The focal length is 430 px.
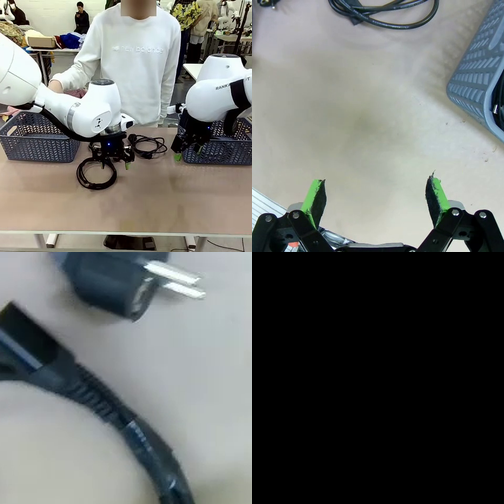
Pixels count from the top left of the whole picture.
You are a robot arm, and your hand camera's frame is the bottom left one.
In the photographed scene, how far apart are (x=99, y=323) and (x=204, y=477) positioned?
81mm

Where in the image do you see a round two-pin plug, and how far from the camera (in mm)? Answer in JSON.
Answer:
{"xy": [118, 257], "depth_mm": 133}

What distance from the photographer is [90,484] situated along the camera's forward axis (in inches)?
7.21

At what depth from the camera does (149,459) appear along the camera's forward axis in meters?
0.167

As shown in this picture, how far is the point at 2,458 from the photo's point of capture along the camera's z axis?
0.180 meters

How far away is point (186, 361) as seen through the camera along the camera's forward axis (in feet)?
0.563

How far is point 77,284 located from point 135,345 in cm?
4.1

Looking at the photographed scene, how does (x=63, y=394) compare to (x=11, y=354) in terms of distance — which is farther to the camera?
(x=63, y=394)

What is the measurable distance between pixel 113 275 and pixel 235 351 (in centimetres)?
6.5

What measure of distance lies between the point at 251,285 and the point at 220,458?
7.6cm

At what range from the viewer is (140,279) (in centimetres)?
13.6

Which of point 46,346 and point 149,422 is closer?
point 46,346

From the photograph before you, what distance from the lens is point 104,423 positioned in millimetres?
177

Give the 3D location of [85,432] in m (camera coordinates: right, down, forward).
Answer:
(-0.017, 0.023, 0.178)

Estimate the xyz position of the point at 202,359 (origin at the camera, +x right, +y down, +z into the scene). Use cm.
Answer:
(3.1, -0.8, 17.1)

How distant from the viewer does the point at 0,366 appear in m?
0.166

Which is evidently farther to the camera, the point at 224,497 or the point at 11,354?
the point at 224,497

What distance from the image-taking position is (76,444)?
0.586 feet
